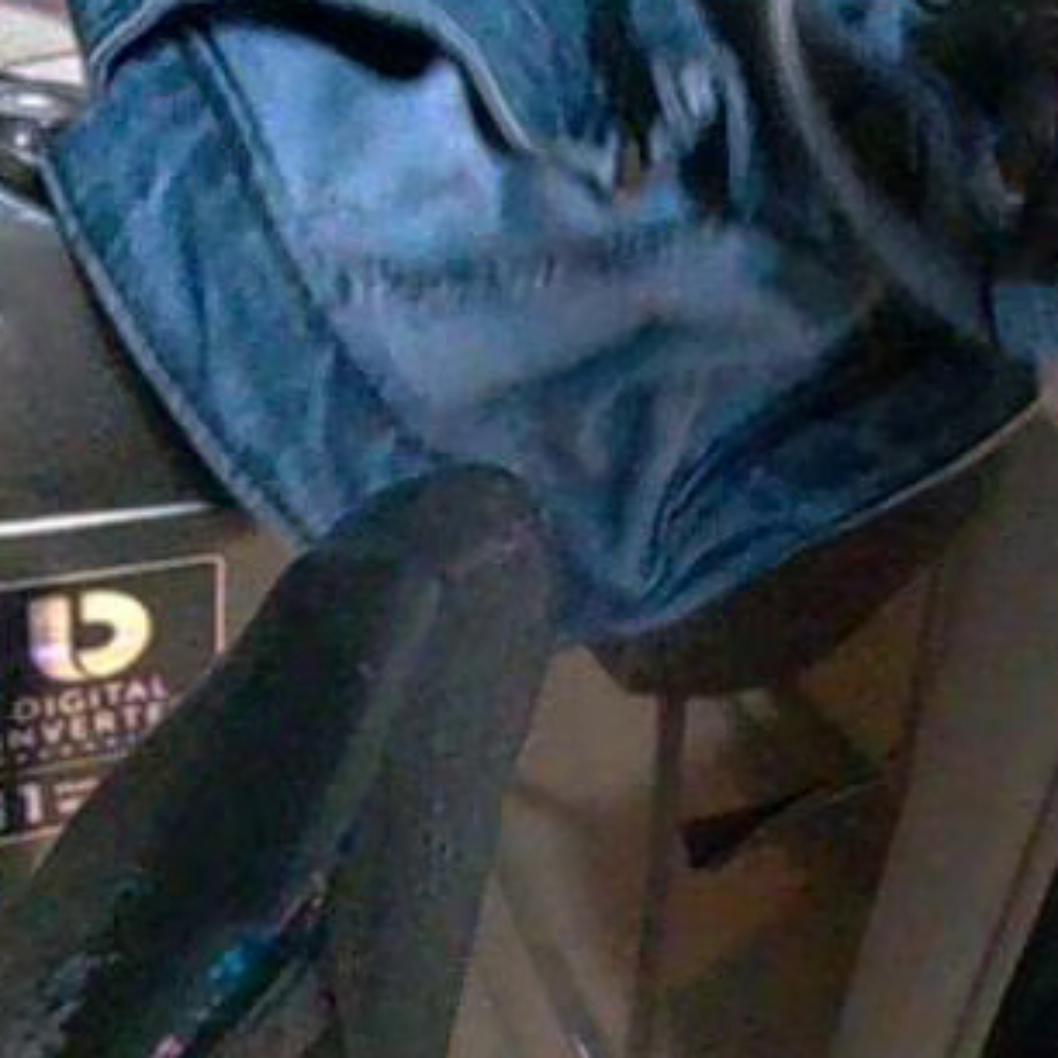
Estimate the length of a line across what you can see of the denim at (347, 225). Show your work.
True size ≈ 13.5 cm
Endpoints: (119, 326), (753, 48)
Size in pixels = √((753 - 119)² + (326 - 48)²) = 692 px
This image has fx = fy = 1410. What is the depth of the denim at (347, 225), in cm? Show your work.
Depth = focal length · true size / size in pixels = 1410 · 13.5 / 692 = 27.5 cm
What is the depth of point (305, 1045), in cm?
6.2
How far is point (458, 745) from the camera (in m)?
0.080
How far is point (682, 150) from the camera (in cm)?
28.0
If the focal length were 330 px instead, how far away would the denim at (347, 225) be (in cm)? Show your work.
Depth = focal length · true size / size in pixels = 330 · 13.5 / 692 = 6.4 cm
